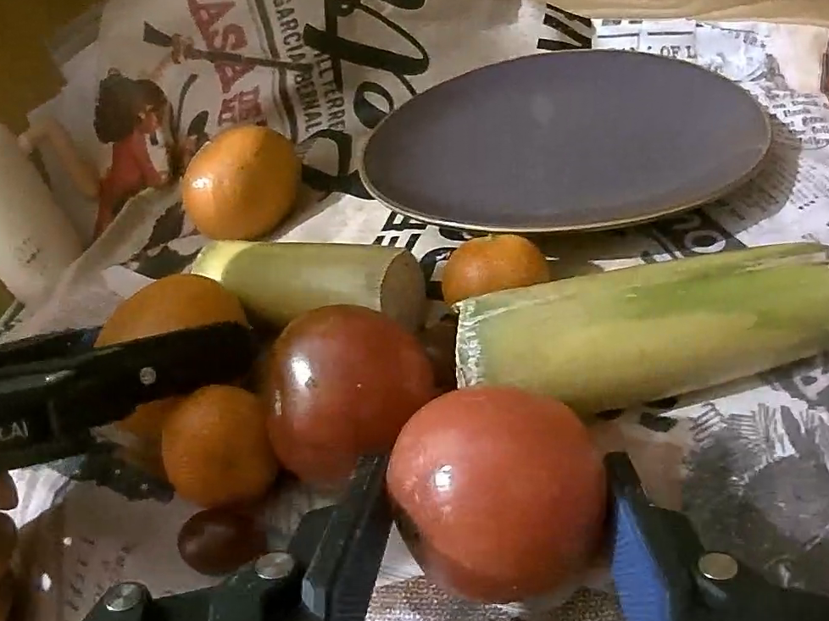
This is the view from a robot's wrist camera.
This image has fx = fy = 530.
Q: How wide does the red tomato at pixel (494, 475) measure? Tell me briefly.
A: Somewhere near 3.9 centimetres.
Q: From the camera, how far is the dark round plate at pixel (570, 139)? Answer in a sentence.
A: I'd estimate 24.3 centimetres.
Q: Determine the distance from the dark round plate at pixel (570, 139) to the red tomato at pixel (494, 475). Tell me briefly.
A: About 20.0 centimetres.
